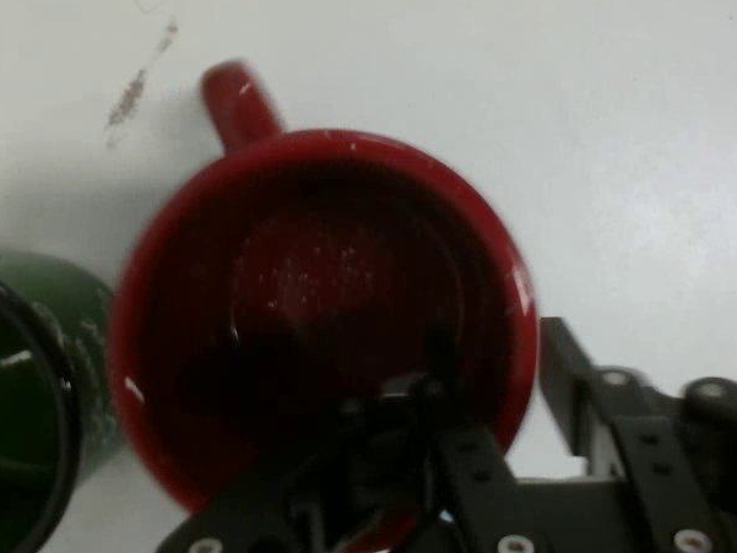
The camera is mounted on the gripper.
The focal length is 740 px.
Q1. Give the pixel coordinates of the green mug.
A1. (33, 399)

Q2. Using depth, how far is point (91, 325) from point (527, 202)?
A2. 5.8 inches.

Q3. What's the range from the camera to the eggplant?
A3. Can't see any eggplant.

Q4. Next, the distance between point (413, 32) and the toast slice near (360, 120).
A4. Not found.

